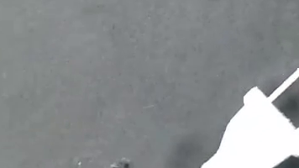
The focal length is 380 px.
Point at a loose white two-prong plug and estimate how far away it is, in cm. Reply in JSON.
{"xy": [251, 146], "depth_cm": 12.1}
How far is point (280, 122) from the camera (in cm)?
11.7
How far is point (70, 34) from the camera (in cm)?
15.6
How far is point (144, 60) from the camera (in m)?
0.143
